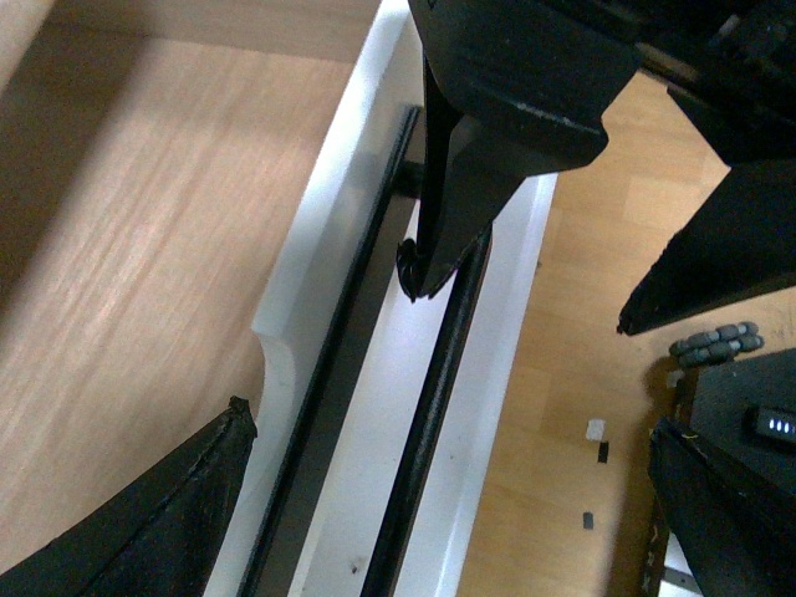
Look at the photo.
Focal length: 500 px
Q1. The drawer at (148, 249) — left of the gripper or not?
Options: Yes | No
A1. Yes

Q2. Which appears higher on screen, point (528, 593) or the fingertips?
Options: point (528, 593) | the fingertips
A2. the fingertips

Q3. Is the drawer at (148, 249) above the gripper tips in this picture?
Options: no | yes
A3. yes

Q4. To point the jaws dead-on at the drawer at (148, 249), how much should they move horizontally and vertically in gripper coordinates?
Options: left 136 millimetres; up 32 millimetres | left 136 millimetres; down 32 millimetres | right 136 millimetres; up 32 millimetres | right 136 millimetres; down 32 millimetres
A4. left 136 millimetres; down 32 millimetres

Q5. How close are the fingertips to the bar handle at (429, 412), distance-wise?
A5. 27 millimetres

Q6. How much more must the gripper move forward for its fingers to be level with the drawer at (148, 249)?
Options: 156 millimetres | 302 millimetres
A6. 156 millimetres

